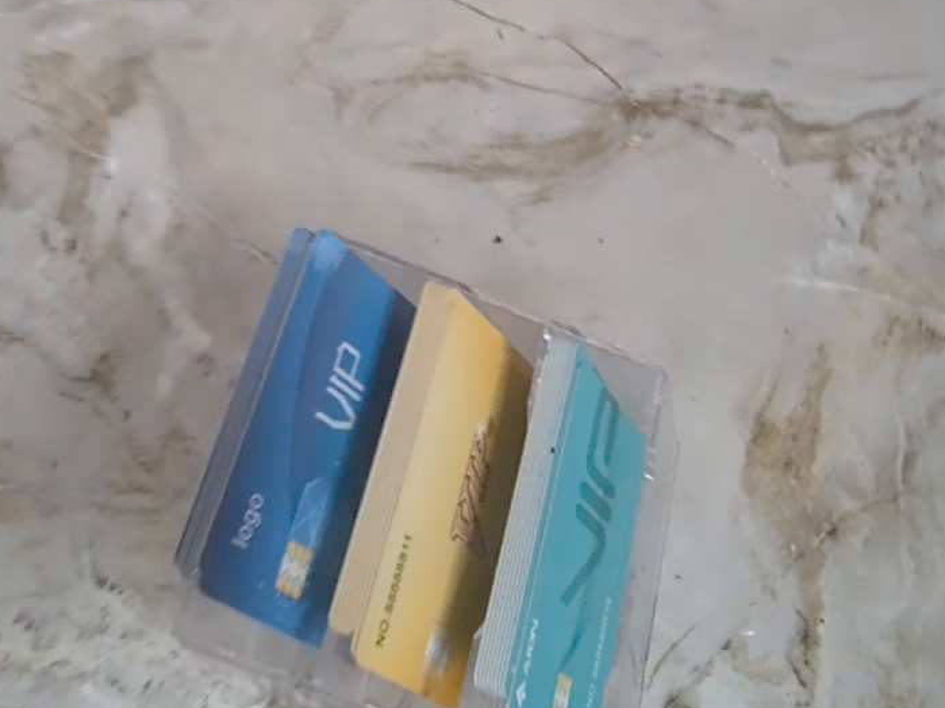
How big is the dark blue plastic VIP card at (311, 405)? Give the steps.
True size: about 8.5 cm
Opposite edges: (252, 616), (354, 255)
Apparent size = sqrt((354 - 252)^2 + (616 - 255)^2) = 375 px
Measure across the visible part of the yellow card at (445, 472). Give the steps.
True size: about 8.7 cm
Opposite edges: (392, 680), (485, 318)
Apparent size = sqrt((485 - 392)^2 + (680 - 318)^2) = 374 px
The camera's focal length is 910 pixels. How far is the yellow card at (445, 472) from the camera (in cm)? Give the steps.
Depth = focal length * true size / apparent size = 910 * 8.7 / 374 = 21.2 cm
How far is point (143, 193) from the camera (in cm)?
31.9
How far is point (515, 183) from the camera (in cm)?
32.0
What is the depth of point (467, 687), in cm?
20.5
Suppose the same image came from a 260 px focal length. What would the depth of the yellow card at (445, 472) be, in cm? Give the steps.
Depth = focal length * true size / apparent size = 260 * 8.7 / 374 = 6.0 cm
